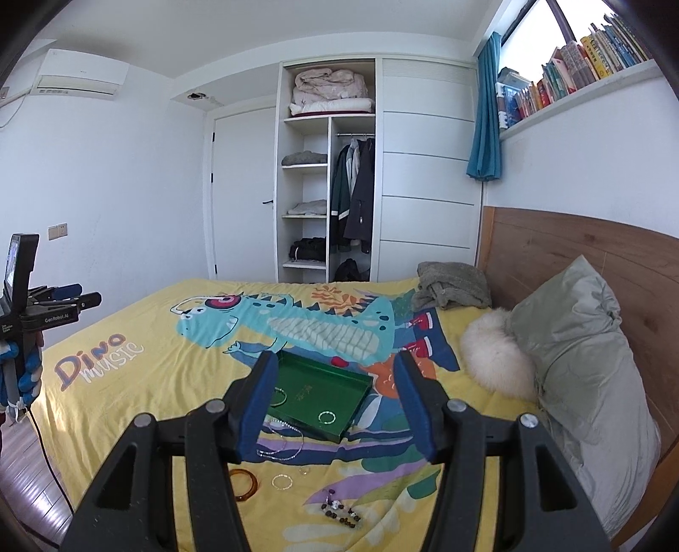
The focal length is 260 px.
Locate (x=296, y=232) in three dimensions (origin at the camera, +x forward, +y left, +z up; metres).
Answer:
(2.205, 0.342, 0.460)

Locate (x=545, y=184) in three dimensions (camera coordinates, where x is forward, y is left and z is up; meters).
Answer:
(0.735, -0.845, 0.408)

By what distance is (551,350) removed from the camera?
309 mm

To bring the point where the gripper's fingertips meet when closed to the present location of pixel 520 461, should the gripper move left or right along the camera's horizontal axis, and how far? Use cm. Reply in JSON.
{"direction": "right", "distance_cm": 5.5}

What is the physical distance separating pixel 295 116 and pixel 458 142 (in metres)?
1.206

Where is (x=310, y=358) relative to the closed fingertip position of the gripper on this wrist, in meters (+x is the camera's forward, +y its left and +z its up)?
(0.654, 0.079, -0.187)

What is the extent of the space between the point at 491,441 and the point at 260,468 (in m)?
0.506

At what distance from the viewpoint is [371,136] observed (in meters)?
1.785

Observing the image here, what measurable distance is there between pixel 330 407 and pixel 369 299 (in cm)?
73.4

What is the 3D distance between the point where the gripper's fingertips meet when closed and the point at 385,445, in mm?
457

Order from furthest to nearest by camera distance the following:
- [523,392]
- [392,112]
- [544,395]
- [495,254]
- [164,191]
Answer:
[164,191], [392,112], [495,254], [523,392], [544,395]

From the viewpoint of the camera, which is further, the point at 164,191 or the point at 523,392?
the point at 164,191

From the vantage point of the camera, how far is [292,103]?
1.676 m

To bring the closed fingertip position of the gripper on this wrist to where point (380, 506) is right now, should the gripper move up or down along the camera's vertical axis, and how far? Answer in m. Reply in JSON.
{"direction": "down", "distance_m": 0.343}

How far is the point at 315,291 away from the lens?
1381 millimetres

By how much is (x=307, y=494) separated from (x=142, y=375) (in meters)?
0.620

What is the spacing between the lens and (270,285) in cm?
149.7

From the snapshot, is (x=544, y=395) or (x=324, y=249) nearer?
(x=544, y=395)

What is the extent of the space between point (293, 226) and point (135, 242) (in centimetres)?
143.1

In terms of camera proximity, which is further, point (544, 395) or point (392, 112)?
point (392, 112)

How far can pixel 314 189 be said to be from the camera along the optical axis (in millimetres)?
2257

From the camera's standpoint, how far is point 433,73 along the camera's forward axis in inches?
49.85

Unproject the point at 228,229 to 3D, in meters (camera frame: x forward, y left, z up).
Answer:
(2.577, 1.149, 0.606)

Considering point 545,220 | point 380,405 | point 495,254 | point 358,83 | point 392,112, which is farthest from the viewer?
point 358,83

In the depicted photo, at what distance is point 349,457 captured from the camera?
1.453 ft

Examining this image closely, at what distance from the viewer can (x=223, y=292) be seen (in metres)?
1.354

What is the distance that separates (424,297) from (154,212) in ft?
7.567
